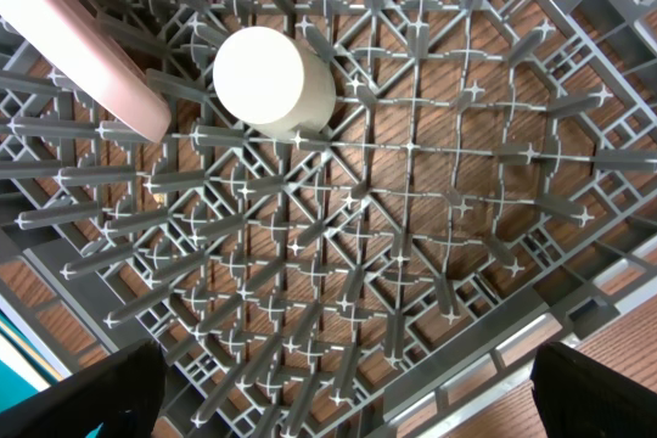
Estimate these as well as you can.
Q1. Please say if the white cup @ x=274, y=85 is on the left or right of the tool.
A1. Left

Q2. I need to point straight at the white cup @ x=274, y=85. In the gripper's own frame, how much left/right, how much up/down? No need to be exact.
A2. Left by 5 centimeters, then up by 4 centimeters

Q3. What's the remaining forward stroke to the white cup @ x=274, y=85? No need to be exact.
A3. 18 centimeters

